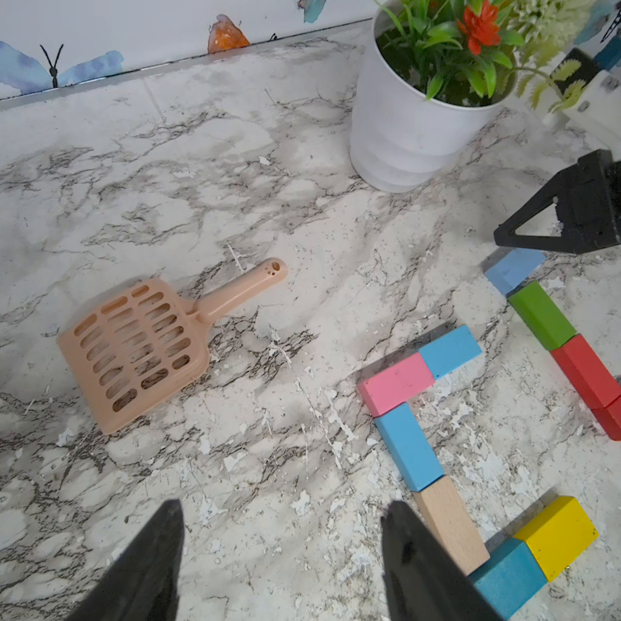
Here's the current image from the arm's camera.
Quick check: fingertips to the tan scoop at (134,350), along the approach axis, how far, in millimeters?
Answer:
162 mm.
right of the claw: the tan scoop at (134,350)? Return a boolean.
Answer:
False
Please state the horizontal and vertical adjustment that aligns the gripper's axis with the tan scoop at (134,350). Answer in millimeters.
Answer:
111 mm left, 52 mm down.
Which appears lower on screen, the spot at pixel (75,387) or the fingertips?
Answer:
The fingertips.
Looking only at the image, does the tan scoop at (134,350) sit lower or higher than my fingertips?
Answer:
Higher.
